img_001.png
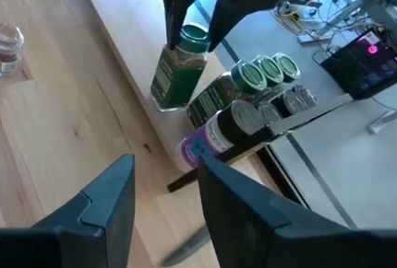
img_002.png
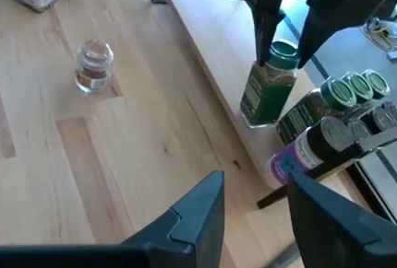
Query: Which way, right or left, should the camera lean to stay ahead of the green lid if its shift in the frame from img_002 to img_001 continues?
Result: left
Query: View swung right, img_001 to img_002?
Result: no
